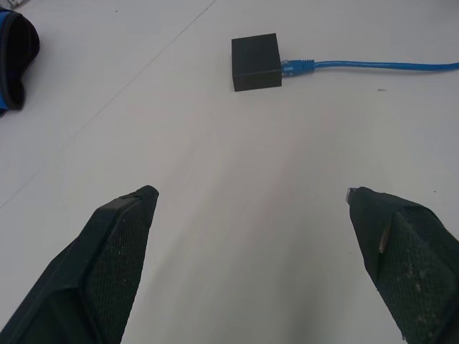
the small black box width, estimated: 4.1 cm
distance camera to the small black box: 24.4 cm
